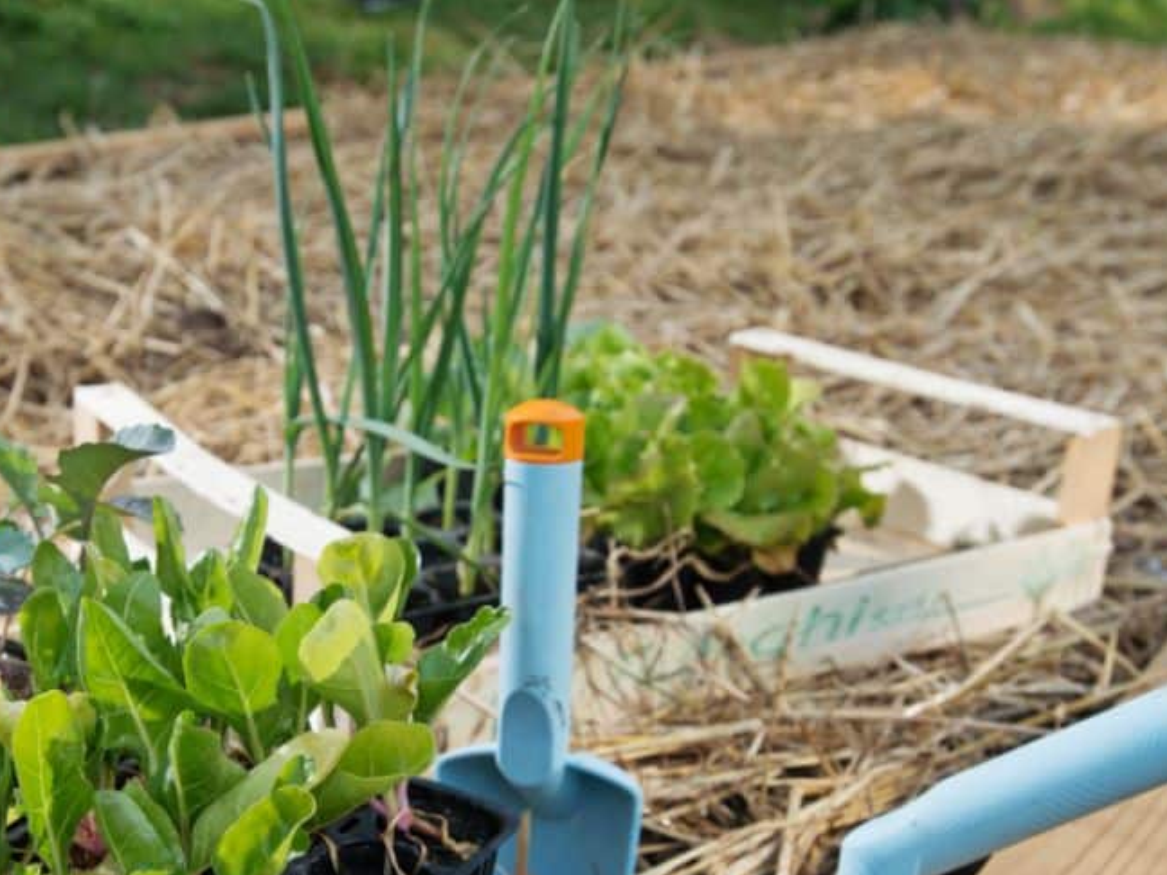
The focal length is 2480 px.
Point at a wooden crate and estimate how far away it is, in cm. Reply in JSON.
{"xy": [843, 614], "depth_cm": 123.8}
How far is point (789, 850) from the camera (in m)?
1.061
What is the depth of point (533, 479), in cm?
88.0
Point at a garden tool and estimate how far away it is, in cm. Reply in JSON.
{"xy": [926, 852], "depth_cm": 81.0}
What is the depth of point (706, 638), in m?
1.195
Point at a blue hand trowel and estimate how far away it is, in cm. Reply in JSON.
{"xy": [539, 690], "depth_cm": 93.6}
